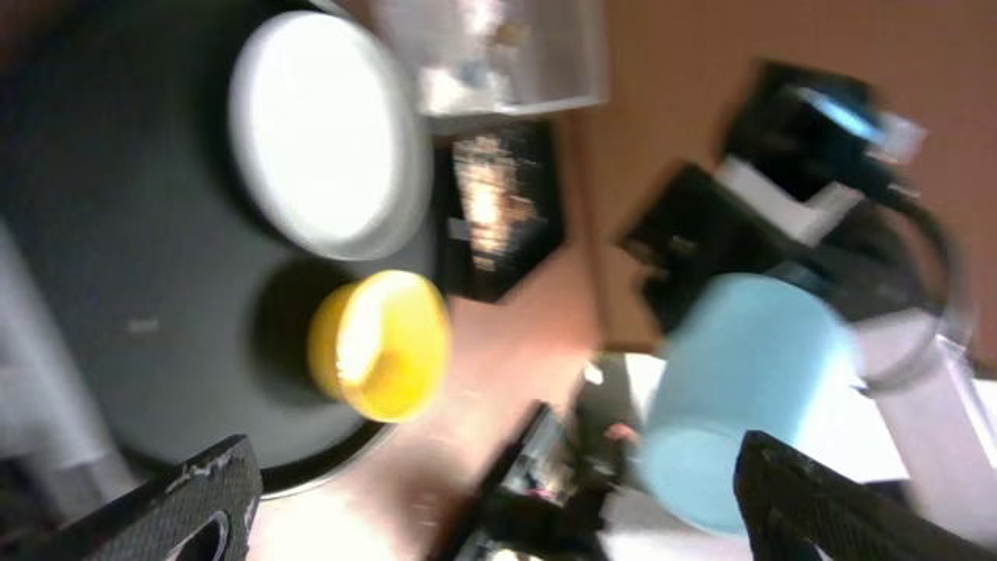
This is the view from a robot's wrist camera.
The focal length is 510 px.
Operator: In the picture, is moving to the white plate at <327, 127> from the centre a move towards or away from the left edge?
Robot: towards
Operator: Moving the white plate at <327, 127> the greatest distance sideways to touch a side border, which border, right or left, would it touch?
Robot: right
